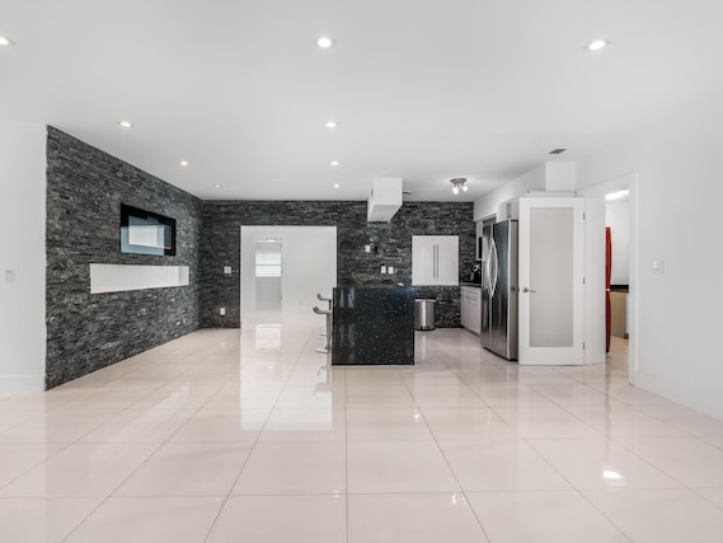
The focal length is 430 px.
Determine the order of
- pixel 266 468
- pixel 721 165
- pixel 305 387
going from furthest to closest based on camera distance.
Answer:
pixel 305 387
pixel 721 165
pixel 266 468

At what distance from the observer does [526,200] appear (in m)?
5.38

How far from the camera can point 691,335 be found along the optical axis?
3.73m

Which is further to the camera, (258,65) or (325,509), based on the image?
(258,65)

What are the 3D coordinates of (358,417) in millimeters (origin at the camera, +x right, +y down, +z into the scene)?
(-21, 1164, 3434)

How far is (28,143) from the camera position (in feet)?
13.7

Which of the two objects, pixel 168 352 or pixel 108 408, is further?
pixel 168 352

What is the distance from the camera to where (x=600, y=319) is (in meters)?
5.44

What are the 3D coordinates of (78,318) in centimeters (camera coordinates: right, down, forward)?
(-307, 51, 464)

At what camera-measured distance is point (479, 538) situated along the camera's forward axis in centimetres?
187

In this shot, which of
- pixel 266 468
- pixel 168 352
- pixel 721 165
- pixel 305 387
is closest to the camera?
pixel 266 468

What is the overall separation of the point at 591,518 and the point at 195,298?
7616 mm

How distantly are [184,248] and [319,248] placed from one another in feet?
9.93

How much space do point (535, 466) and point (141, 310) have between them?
546cm

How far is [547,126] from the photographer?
4.23 m

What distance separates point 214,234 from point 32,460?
20.9 ft

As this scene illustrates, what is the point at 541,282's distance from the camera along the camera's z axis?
17.9ft

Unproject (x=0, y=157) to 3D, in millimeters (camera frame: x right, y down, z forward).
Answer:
(-3524, -1117, 4180)

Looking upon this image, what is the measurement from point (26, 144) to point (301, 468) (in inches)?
163

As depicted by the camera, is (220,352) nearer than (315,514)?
No

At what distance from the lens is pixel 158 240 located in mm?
6590

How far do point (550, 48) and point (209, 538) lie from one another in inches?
129

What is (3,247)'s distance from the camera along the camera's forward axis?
13.8ft
